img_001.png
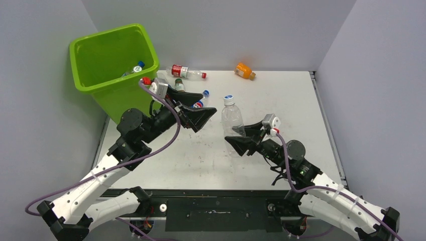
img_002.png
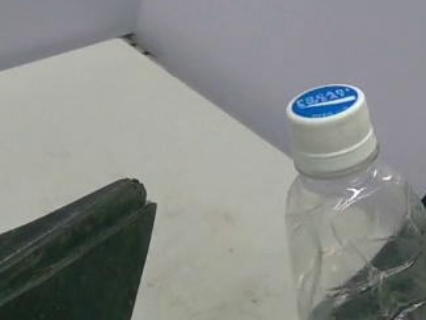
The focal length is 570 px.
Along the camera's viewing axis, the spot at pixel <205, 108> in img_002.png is 921 mm out.
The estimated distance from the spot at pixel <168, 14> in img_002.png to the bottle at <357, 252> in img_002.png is 849 mm.
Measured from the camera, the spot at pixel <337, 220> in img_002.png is 208 mm away.
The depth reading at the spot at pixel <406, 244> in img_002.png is 215 mm.
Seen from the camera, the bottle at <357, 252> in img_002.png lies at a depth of 210 mm.
